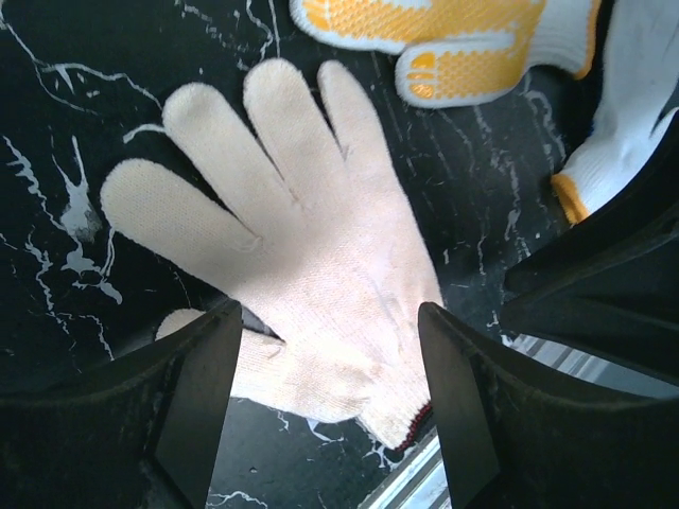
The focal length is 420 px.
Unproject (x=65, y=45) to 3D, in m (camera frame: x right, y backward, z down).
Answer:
(-0.095, -0.147, -0.076)

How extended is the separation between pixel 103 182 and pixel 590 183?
0.996ft

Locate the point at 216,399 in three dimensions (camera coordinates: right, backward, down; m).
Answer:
(-0.032, -0.117, 0.040)

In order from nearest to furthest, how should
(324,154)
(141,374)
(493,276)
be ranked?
(141,374)
(324,154)
(493,276)

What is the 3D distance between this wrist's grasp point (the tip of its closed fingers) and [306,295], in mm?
47

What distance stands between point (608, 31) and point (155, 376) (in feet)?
1.201

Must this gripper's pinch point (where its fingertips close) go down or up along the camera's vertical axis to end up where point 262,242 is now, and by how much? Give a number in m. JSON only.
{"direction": "up", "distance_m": 0.026}

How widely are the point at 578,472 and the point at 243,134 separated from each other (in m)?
0.162

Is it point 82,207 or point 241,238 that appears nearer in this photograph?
point 82,207

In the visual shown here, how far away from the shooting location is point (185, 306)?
0.178 metres

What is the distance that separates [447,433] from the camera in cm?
11.2

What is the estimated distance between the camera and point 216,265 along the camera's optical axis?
178 mm

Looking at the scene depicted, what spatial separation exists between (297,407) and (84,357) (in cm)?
9.6

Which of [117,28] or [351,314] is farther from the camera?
[351,314]

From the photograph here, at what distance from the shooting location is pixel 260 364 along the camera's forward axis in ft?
0.619

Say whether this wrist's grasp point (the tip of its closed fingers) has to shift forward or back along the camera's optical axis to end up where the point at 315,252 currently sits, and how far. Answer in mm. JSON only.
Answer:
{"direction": "forward", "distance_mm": 46}

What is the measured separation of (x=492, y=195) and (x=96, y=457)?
0.253m

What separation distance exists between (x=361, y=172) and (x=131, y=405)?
0.156 metres

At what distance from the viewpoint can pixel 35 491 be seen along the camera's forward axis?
5.2 centimetres

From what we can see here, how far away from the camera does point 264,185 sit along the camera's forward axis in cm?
18.2

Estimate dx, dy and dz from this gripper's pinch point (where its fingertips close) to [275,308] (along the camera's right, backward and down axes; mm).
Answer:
(-25, -41, 4)

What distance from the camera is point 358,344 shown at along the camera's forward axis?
0.686 ft

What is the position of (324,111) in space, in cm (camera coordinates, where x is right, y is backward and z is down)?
(-0.3, -19.8, -7.0)

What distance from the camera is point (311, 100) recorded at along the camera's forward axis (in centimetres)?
18.8

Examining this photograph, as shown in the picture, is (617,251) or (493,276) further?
(493,276)

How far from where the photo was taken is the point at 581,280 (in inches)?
6.97

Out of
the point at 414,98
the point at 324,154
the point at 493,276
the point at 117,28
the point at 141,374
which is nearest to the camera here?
the point at 141,374
